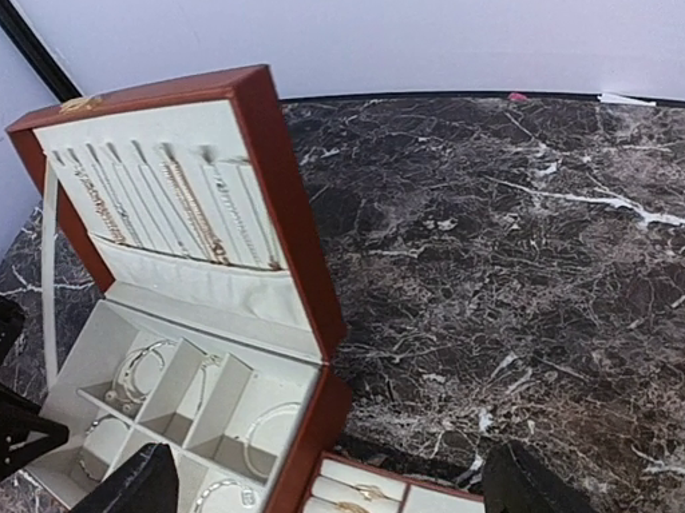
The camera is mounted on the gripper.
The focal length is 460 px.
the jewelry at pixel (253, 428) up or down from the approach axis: down
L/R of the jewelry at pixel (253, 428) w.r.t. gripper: left
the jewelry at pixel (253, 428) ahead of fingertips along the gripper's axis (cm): 15.5
